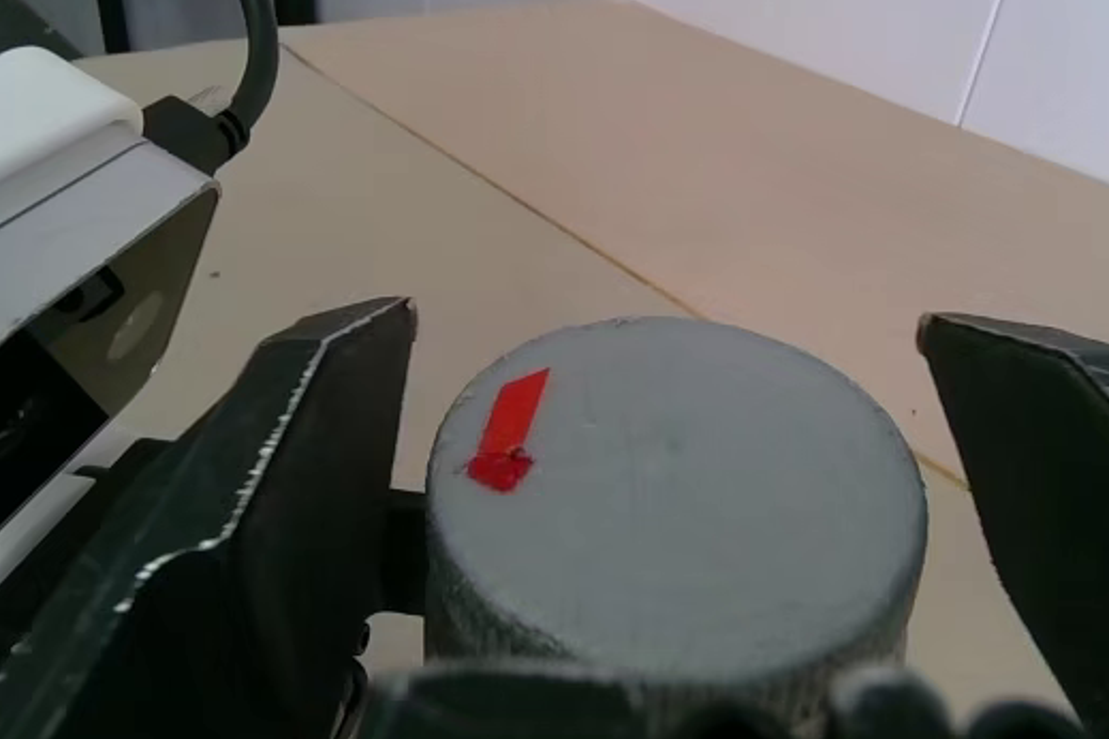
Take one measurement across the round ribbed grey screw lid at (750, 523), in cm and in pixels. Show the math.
True size ≈ 4.7 cm
Endpoints: (430, 523), (924, 523)
Apparent size = 924 - 430 = 494 px
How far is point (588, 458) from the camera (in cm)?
7.6
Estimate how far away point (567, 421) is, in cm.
8.0
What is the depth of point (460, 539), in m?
0.07
